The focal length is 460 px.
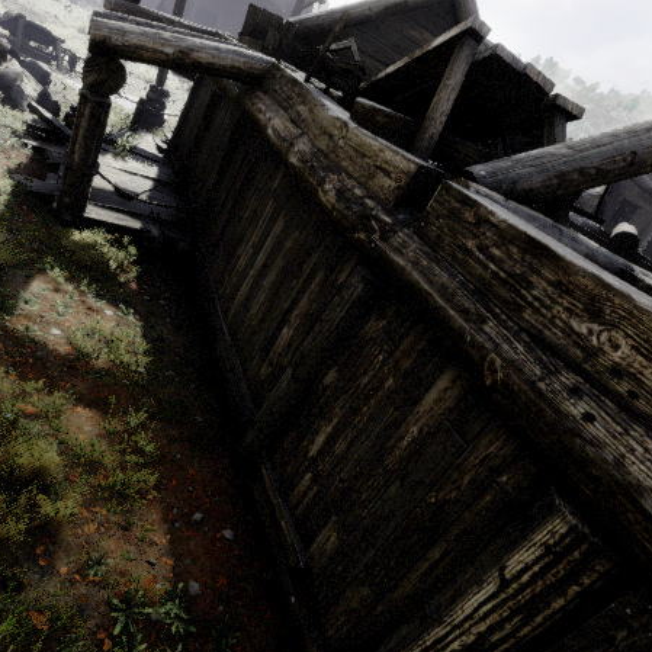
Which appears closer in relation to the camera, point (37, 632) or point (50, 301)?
point (37, 632)

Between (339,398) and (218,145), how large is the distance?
6.20m

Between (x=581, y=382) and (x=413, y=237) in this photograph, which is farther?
(x=413, y=237)

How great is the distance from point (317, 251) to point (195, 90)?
8.40 meters

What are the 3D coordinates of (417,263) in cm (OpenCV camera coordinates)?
(63, -43, 338)

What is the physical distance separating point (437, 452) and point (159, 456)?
2656 mm

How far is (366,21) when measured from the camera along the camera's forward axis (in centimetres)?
1144

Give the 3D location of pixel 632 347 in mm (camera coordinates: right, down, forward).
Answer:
(1347, 107, 2177)

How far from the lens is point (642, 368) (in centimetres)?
212

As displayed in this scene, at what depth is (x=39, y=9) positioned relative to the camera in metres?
25.2

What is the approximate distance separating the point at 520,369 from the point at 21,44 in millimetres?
19783

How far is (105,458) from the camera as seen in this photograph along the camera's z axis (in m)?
3.85

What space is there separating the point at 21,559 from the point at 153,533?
0.97 meters

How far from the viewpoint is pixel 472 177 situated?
12.7 feet

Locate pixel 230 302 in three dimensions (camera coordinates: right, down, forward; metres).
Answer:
(-1.32, -0.30, 6.28)

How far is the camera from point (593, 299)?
7.78 ft

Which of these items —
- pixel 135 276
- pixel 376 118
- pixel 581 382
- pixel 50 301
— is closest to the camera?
pixel 581 382

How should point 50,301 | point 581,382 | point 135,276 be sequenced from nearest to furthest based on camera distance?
point 581,382 < point 50,301 < point 135,276

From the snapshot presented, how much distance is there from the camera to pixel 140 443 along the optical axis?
423 cm

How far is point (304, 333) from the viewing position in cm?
448

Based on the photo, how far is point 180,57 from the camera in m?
6.53

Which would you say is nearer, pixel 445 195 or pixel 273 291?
pixel 445 195

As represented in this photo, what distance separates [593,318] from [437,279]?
40.7 inches
